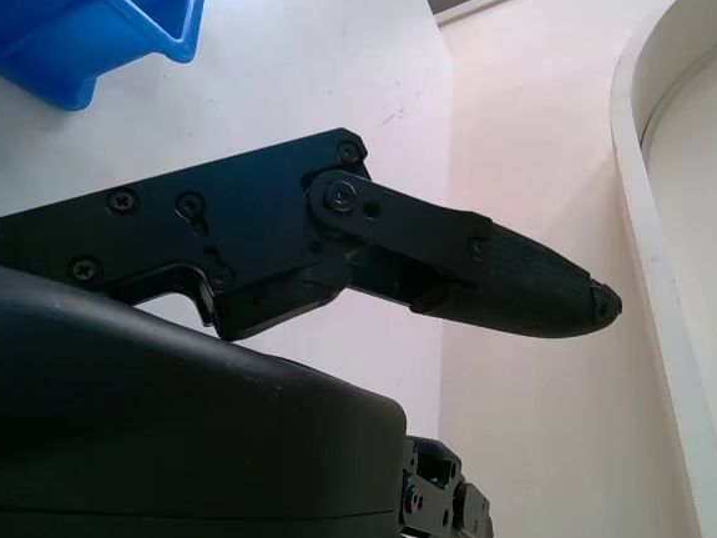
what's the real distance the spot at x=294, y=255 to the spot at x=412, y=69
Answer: about 57.5 cm
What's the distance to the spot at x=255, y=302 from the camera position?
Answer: about 8.6 cm
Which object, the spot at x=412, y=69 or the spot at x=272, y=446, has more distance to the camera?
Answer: the spot at x=412, y=69
